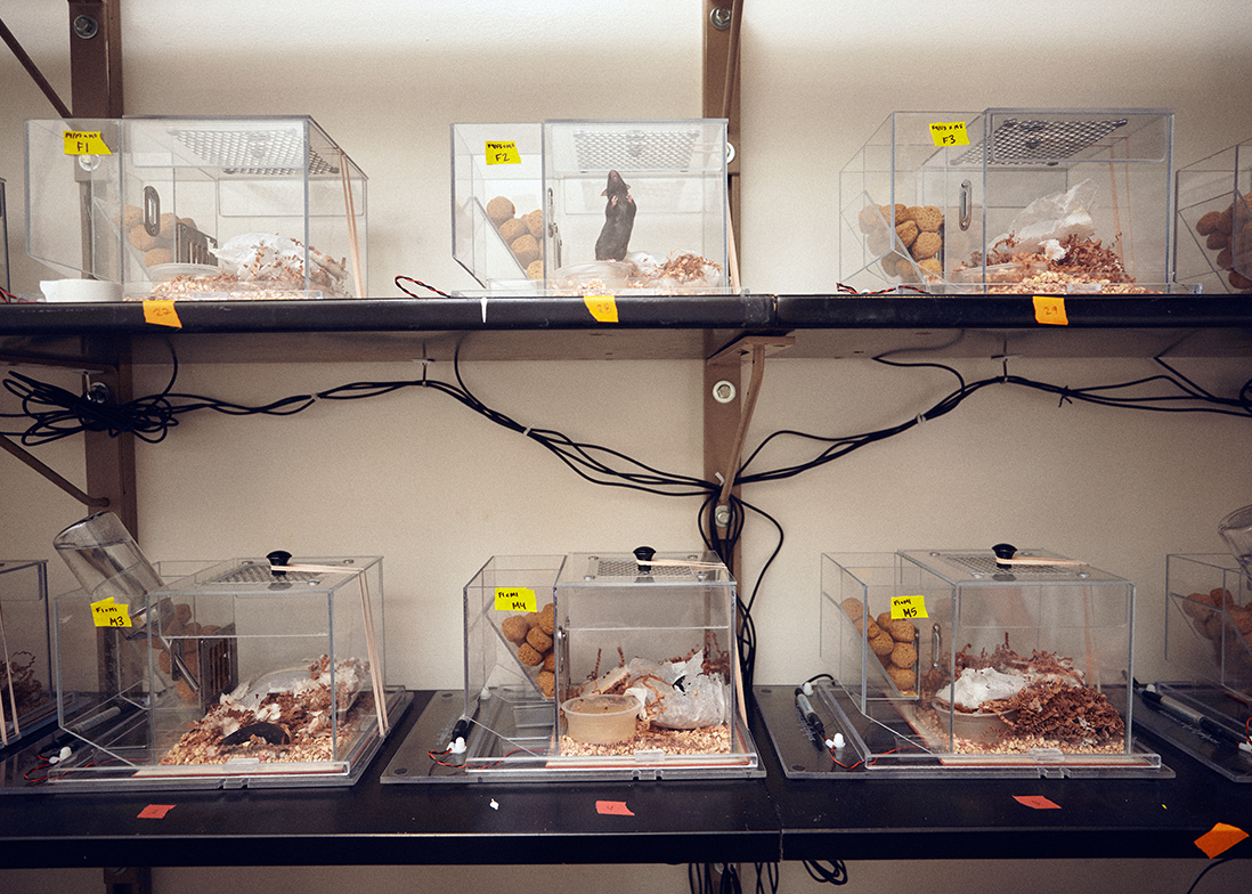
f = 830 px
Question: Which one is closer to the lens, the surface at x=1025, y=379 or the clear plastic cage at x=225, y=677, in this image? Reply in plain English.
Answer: Between the clear plastic cage at x=225, y=677 and the surface at x=1025, y=379, the nearer to the camera turns out to be the clear plastic cage at x=225, y=677.

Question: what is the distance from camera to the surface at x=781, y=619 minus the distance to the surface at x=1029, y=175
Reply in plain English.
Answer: The additional distance from the camera to the surface at x=781, y=619, beyond the surface at x=1029, y=175, is 19.6cm.

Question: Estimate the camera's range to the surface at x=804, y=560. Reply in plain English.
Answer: In this image, the depth of the surface at x=804, y=560 is roughly 96.8cm.

